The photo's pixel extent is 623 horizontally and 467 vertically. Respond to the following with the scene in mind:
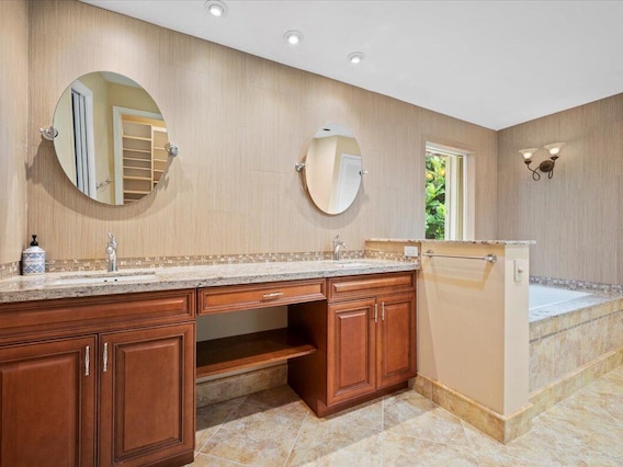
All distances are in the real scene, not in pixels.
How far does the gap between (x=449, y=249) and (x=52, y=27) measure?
2631 millimetres

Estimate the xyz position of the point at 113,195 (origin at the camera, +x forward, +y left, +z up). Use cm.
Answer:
(176, 116, 22)

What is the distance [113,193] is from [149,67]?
0.82 metres

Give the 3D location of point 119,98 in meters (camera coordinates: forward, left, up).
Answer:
(1.79, 1.15, 0.81)

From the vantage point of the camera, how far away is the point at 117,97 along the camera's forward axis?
70.3 inches

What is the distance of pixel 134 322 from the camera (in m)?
1.29

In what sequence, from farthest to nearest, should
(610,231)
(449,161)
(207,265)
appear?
(449,161) > (610,231) > (207,265)

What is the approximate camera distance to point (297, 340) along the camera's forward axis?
206cm

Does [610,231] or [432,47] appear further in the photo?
[610,231]

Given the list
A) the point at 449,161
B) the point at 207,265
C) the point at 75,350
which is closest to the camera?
the point at 75,350

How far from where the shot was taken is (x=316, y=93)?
252cm

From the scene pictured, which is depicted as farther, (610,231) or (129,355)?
(610,231)

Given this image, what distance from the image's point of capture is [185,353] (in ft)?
4.62

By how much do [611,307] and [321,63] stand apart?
313cm

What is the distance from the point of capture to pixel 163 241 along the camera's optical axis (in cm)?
189

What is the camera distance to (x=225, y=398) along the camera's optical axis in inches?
81.2

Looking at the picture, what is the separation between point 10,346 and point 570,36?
3440 mm

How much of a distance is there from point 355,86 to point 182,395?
2.64 m

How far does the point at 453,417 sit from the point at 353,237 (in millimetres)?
1446

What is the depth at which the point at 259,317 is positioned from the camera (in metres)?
2.19

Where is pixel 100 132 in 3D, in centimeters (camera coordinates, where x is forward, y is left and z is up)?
(174, 123, 59)

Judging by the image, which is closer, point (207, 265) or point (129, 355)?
point (129, 355)

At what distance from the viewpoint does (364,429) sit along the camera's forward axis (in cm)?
180
